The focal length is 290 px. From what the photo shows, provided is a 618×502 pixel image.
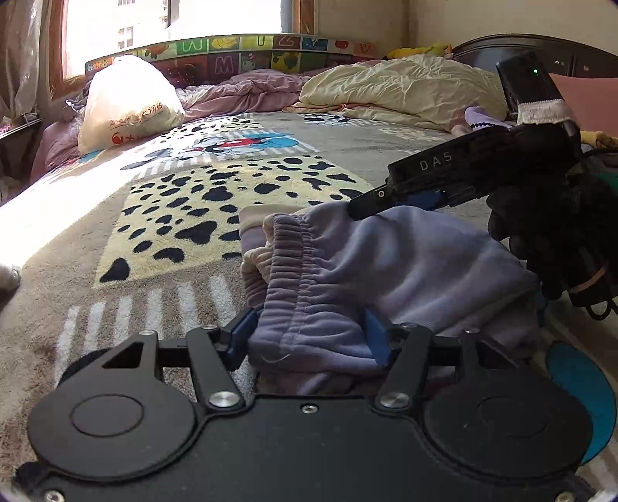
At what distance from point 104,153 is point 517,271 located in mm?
882

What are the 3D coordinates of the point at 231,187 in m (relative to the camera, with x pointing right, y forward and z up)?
(-0.095, 0.331, 0.073)

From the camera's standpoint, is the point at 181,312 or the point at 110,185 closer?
the point at 181,312

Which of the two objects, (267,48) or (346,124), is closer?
(346,124)

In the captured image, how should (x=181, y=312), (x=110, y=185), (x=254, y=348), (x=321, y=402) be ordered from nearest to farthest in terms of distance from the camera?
1. (x=321, y=402)
2. (x=254, y=348)
3. (x=181, y=312)
4. (x=110, y=185)

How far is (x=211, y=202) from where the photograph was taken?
300 mm

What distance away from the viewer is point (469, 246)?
14.8 centimetres

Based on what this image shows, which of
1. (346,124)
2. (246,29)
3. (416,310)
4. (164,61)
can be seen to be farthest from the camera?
(246,29)

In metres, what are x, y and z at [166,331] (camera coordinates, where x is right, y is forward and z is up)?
(-0.086, 0.152, -0.049)

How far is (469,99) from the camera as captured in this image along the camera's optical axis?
2.442 feet

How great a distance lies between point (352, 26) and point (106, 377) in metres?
1.968

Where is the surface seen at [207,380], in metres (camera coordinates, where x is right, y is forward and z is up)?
(-0.027, 0.067, -0.035)

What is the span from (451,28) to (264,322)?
6.369 feet

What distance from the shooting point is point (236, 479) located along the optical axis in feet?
0.123

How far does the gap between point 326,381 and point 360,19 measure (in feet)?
6.502

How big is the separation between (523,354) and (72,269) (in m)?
0.353

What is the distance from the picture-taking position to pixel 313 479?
1.53 inches

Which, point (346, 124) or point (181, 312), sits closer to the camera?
point (181, 312)

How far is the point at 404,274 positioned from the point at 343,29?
1835 mm

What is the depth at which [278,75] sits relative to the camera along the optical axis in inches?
45.18

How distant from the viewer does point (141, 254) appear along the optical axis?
8.61 inches

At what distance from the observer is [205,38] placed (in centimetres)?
111.0

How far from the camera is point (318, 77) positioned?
0.986 m
